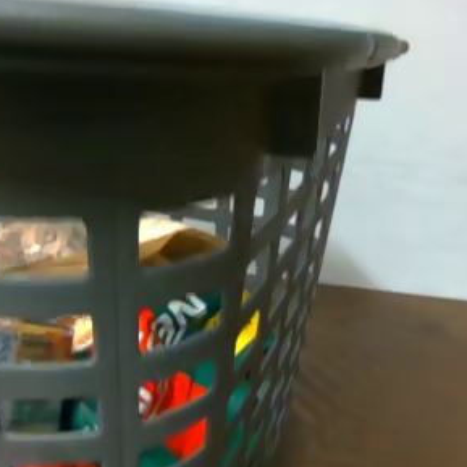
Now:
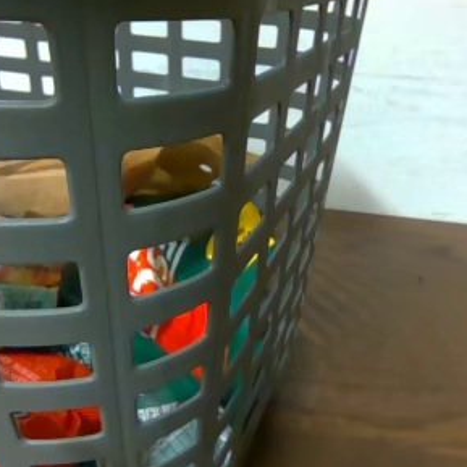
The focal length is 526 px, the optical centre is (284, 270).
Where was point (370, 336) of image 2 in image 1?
[361, 416]
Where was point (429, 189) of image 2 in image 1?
[417, 266]
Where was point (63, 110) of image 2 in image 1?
[95, 279]
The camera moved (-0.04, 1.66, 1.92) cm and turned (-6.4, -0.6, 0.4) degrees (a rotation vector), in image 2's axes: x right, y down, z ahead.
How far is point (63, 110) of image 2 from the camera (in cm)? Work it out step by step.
Match in image 1: (95, 279)
Lens distortion: small
Corrected for the turn = (95, 279) rotated by (6.4, 0.6, -0.4) degrees = (100, 221)
Shift in y = 221 - 110 = 111 px
Pixels from centre = 221 - 270 = -49 px
Depth = (focal length · move down - pixels from centre · move ahead) / shift = (526 · 1.66 - (-49) · 1.92) / 111 = (873.16 - (-94.08)) / 111 = 967.24 / 111 = 8.7 cm
